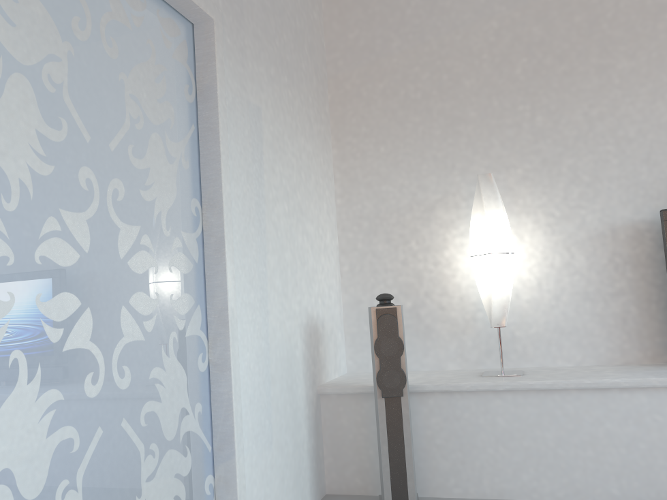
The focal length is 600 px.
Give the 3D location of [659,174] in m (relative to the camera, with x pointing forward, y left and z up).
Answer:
(3.77, -2.04, 0.48)

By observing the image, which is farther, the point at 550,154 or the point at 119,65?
the point at 550,154

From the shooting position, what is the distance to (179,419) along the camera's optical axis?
240 cm

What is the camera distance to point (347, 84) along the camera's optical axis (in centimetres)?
444

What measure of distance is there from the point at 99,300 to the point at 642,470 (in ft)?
9.30

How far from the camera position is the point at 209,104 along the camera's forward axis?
2.74 meters

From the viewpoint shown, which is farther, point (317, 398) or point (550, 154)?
point (550, 154)

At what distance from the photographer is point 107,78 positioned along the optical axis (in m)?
2.16

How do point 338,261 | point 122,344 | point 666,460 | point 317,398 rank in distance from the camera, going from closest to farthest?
point 122,344
point 666,460
point 317,398
point 338,261

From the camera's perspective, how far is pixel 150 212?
2332 millimetres

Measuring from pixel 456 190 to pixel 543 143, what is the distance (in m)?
0.64

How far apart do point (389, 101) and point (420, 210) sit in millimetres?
829

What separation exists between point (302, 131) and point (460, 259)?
1.37m

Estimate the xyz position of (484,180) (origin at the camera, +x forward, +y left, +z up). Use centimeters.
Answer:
(376, -94, 43)

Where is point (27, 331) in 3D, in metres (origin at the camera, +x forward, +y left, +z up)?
(1.71, 0.86, -0.23)

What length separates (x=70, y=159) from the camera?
1940 mm

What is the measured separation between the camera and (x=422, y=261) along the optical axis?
418 centimetres

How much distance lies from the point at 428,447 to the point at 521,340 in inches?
38.9

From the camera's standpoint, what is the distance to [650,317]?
3731 mm

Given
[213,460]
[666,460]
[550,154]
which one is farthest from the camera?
[550,154]

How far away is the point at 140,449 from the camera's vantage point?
7.05ft

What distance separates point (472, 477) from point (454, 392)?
479 mm

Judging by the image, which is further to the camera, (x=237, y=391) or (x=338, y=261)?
(x=338, y=261)
